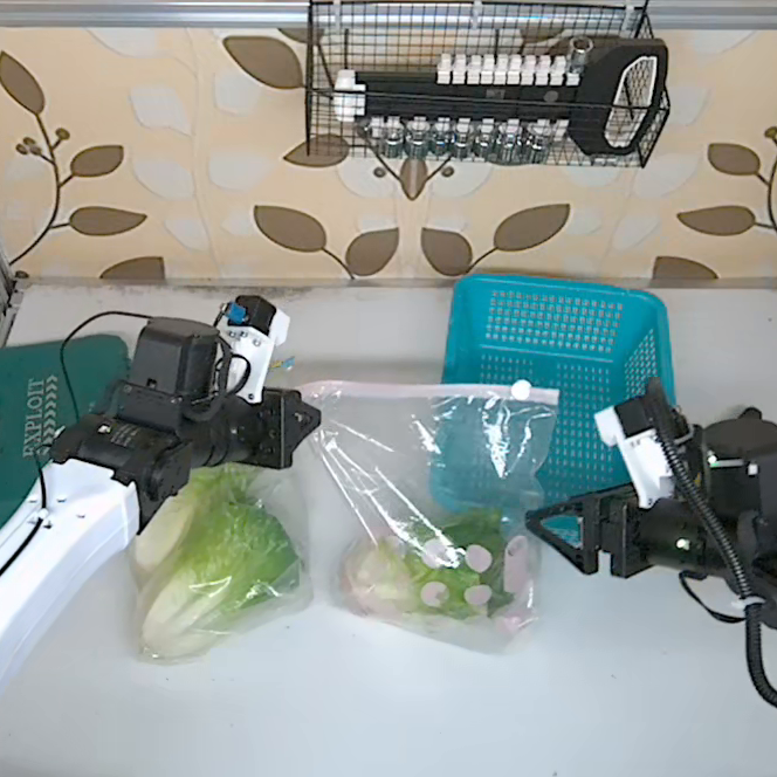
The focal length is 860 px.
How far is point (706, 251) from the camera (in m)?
1.218
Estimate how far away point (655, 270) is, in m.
1.254
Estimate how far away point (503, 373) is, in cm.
112.8
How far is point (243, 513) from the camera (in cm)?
86.4
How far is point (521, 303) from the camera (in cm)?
110.3
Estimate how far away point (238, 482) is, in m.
0.950
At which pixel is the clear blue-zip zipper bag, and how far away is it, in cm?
(248, 584), 85.0 cm
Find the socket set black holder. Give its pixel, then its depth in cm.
(607, 94), 84.9 cm
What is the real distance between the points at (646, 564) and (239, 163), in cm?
70.0
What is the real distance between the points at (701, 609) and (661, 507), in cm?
8.7
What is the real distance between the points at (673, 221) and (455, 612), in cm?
65.4
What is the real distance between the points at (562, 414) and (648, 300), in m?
0.403
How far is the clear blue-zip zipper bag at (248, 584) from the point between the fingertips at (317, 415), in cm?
18.3
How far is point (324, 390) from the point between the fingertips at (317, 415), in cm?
2.6
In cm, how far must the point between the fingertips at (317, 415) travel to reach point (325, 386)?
2.9
